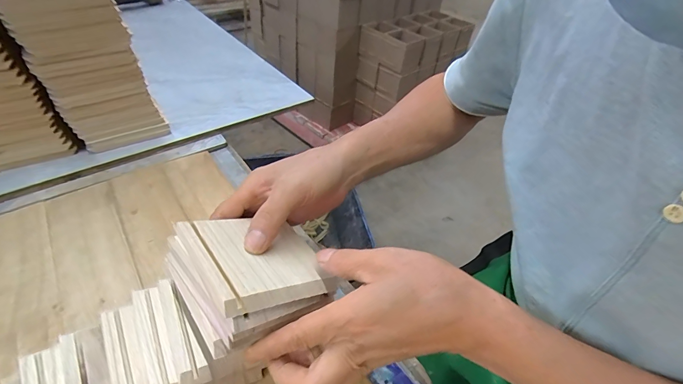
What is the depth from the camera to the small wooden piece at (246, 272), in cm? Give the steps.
Opposite edges: (174, 226), (327, 292)
Real size across the view: about 12.4 cm
Apparent size = sqrt((327 - 174)^2 + (292 - 226)^2) = 167 px
Focal length: about 350 px
Depth = focal length * real size / apparent size = 350 * 12.4 / 167 = 26.0 cm
